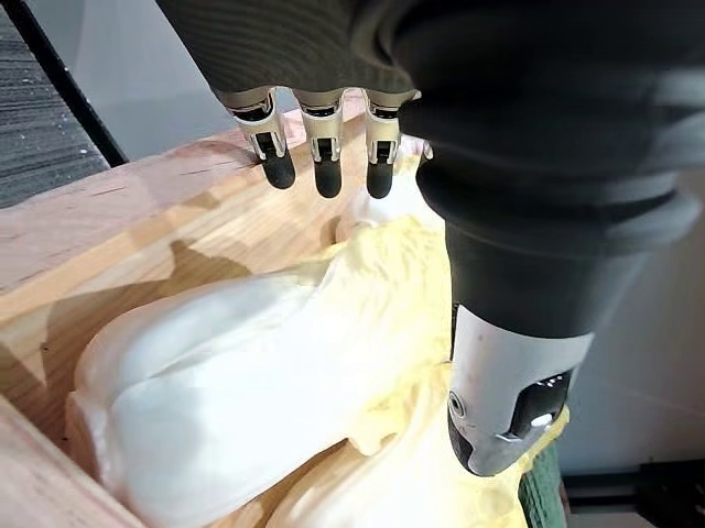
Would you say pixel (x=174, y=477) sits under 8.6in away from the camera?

Yes.

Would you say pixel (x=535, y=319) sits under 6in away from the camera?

Yes.

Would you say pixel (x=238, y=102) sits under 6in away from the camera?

Yes.

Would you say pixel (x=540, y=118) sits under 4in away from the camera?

Yes.

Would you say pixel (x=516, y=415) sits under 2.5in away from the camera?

No.

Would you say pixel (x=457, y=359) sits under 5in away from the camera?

Yes.

